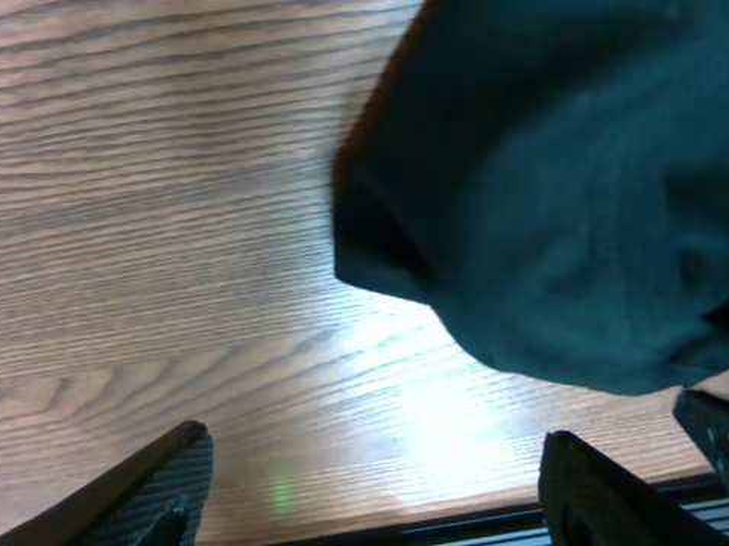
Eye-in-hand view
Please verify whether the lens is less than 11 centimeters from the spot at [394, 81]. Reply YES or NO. NO.
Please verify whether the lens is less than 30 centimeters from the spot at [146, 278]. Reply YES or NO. YES.
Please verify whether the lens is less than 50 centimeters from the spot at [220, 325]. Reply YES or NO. YES.
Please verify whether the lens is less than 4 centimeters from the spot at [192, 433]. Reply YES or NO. NO.
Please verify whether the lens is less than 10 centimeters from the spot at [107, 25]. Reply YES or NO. NO.
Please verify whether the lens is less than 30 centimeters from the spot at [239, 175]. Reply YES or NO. YES.
